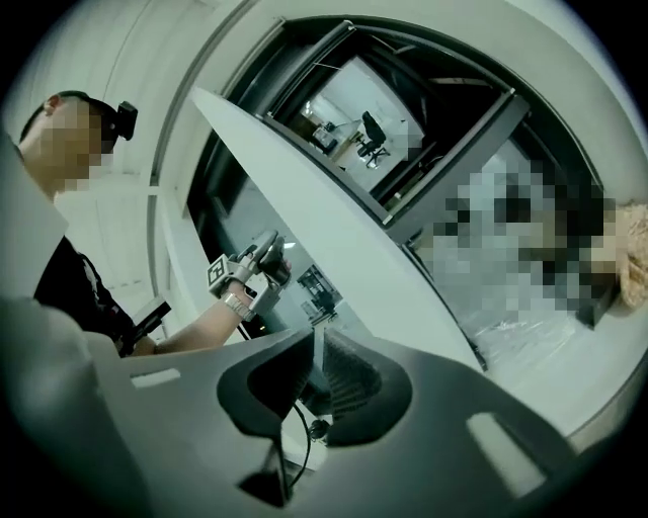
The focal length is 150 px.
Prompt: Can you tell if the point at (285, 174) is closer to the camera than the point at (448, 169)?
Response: yes

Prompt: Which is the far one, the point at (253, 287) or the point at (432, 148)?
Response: The point at (432, 148) is the farther one.

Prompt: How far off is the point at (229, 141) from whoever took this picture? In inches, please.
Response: I'd estimate 11.2 in.

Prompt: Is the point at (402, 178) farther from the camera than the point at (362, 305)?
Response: yes

